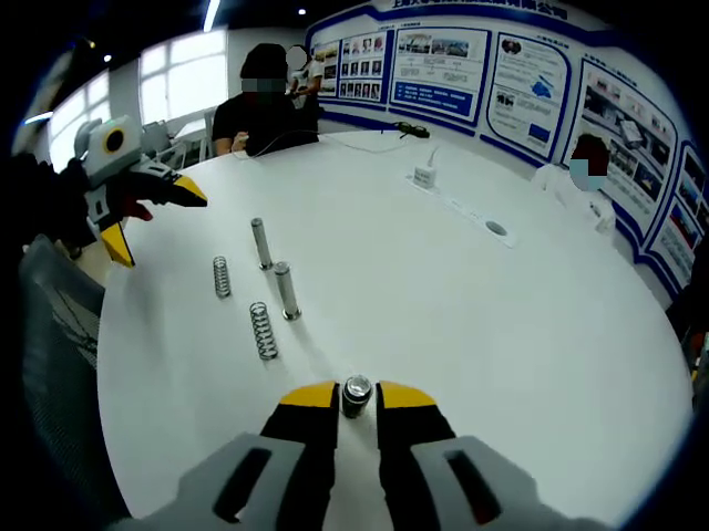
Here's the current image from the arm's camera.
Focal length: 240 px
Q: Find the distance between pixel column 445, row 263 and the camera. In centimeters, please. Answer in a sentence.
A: Relative to the camera, pixel column 445, row 263 sits at a depth of 26.5 centimeters.
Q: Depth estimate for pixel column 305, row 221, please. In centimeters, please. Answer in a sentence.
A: Measured from the camera, pixel column 305, row 221 is 30.6 centimeters away.
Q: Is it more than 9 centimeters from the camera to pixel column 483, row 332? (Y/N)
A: Y
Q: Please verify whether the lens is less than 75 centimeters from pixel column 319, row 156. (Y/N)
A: Y
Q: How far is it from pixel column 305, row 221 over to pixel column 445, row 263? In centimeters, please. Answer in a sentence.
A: Pixel column 445, row 263 lies at a distance from pixel column 305, row 221 of about 19.0 centimeters.
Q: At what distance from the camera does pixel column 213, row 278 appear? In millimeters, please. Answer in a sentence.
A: The z-distance from the camera to pixel column 213, row 278 is 221 millimeters.
